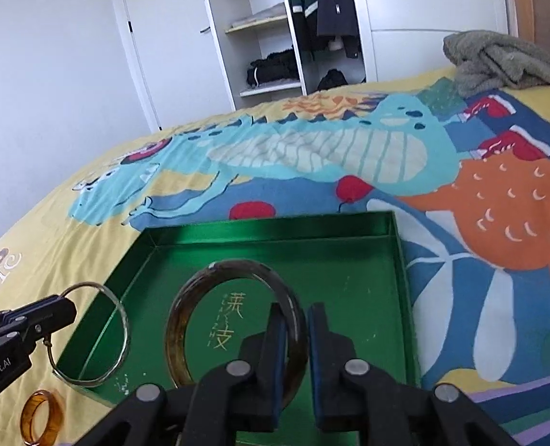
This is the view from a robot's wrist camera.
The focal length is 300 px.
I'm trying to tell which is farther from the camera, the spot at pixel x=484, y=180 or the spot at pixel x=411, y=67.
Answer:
The spot at pixel x=411, y=67
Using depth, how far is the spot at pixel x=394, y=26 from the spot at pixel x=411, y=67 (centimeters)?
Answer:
~21.2 centimetres
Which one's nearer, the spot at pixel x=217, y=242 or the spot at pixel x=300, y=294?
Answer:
The spot at pixel x=300, y=294
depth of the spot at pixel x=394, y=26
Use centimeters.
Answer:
~102.2 centimetres
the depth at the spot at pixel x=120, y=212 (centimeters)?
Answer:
~50.0 centimetres
